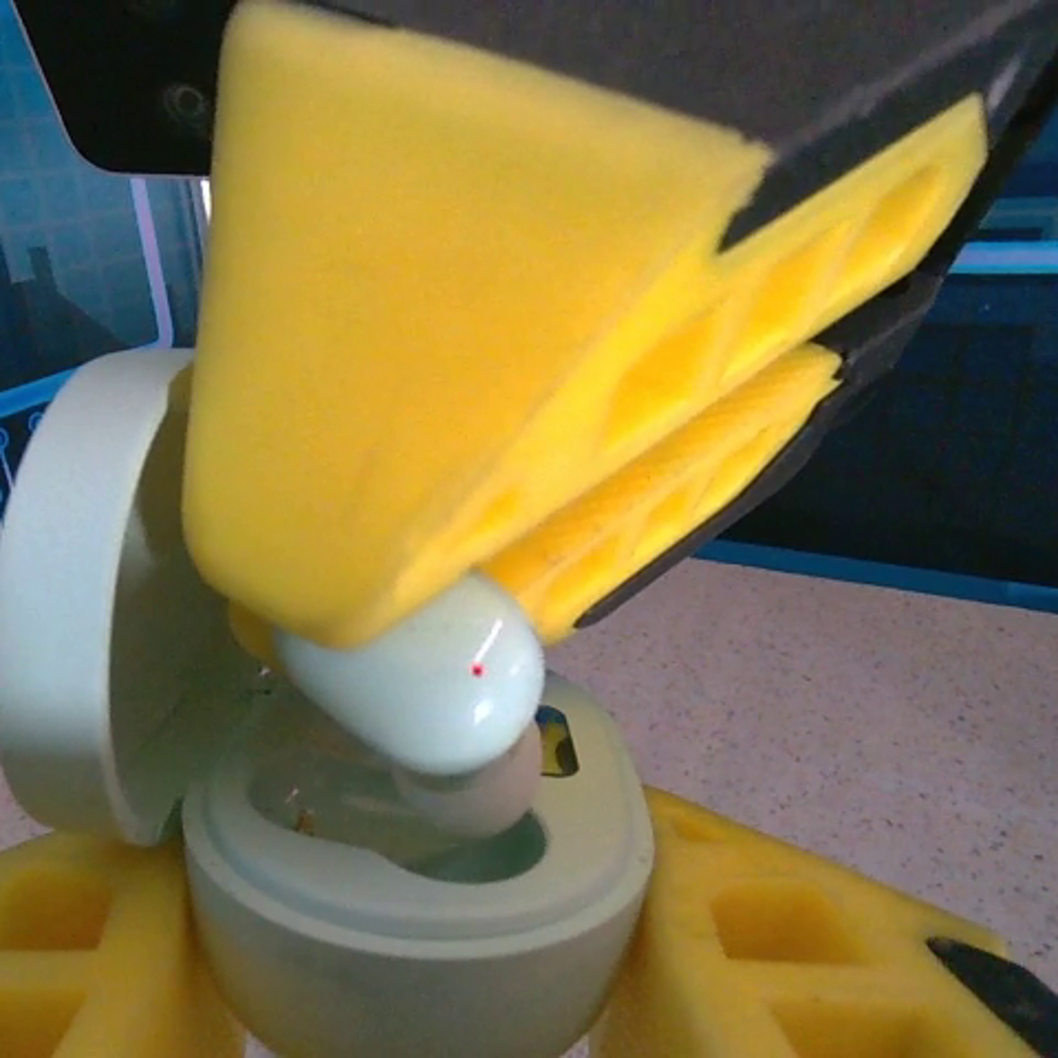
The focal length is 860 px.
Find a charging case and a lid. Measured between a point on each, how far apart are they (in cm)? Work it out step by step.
Charging case: at (133, 710), depth ≈ 6.2 cm
Lid: at (80, 739), depth ≈ 5.4 cm
Offset in the image plane ≈ 0.1 cm
Depth offset = 6.2 - 5.4 = 0.8 cm
Distance = √(offset in the image plane² + depth offset²) = √(0.1² + 0.8²) = 0.8 cm
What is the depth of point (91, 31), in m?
0.120
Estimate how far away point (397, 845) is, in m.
0.063
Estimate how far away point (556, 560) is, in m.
0.067
